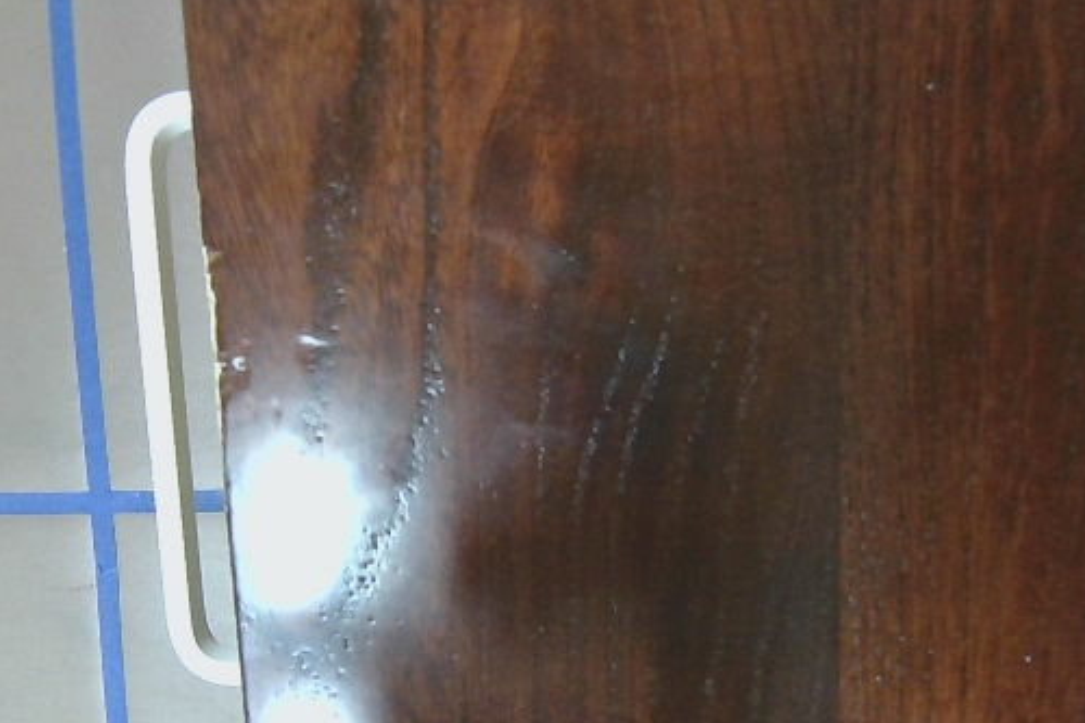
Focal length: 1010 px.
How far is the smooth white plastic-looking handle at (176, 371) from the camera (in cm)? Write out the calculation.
True size ≈ 16.2 cm
Edges: (153, 100), (204, 678)
Size in pixels = √((204 - 153)² + (678 - 100)²) = 580 px
Distance = focal length · true size / size in pixels = 1010 · 16.2 / 580 = 28.2 cm
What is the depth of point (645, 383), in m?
0.23
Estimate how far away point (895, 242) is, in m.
0.23
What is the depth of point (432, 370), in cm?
23.4
